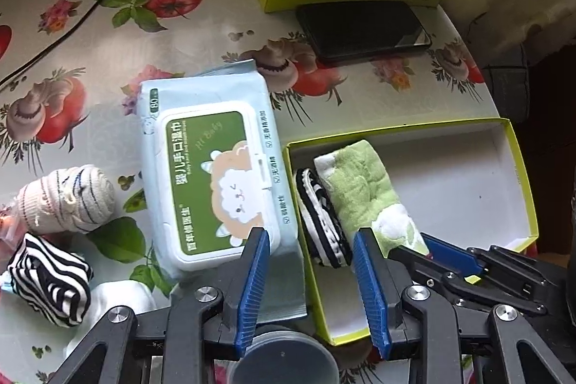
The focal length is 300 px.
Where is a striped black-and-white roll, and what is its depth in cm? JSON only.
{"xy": [321, 223], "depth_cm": 19.8}
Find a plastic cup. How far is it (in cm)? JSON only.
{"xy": [287, 374], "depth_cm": 14.9}
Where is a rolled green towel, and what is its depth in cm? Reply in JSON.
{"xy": [360, 189], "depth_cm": 21.2}
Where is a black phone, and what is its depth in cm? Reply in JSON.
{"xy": [360, 28], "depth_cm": 30.7}
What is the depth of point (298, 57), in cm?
28.3
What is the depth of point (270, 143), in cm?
18.5
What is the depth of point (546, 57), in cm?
66.4
